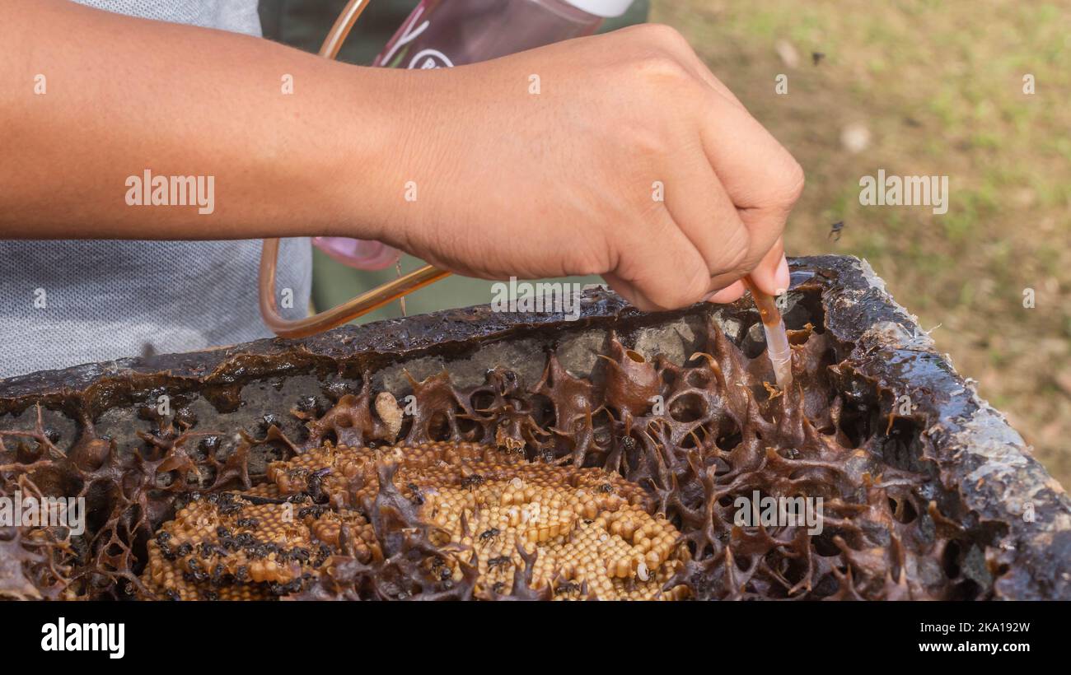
<question>For a 20 millimeters opening, is the clear plastic tube near x=774, y=335 narrow enough? Answer yes or no.</question>
<answer>Yes</answer>
